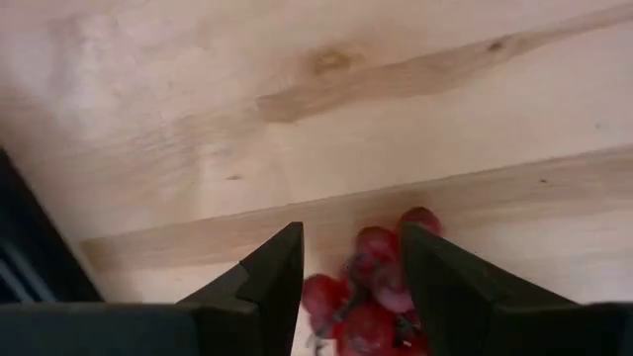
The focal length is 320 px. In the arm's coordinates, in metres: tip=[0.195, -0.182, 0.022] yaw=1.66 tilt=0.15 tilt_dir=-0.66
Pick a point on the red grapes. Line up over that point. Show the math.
Red grapes: pixel (374, 296)
Going straight down, the gripper lands at: (350, 195)
Error right in the image ≈ 0.011 m
Error up in the image ≈ -0.027 m
Image right, in the arm's axes = (cos(yaw), sin(yaw)) = (cos(1.66), sin(1.66)) = (-0.089, 0.996)
Image up, in the arm's axes = (-sin(yaw), cos(yaw)) = (-0.996, -0.089)
Move = error right · image right + error up · image up = 0.011 · (-0.089, 0.996) + (-0.027) · (-0.996, -0.089) = (0.026, 0.013) m
Target = tip + move = (0.195, -0.182) + (0.026, 0.013) = (0.221, -0.169) m
Length of the move = √(0.026² + 0.013²) = 0.029 m
Lined up already (within 0.02 m)? 0.029 ≥ 0.02, so no
